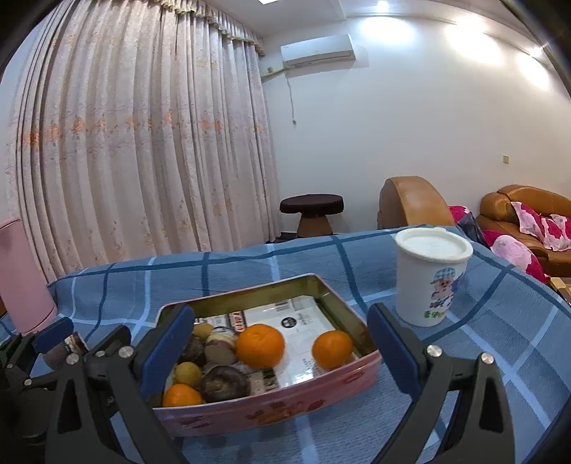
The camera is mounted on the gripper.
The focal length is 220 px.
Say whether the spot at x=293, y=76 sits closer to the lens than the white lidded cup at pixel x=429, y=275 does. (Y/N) N
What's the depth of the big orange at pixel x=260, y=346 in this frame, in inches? 7.2
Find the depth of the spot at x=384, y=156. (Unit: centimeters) 201.2
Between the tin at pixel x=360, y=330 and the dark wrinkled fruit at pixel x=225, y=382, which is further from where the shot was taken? tin
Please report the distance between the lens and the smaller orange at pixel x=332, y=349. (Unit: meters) 0.174
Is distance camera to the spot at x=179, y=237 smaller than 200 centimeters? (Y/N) Y
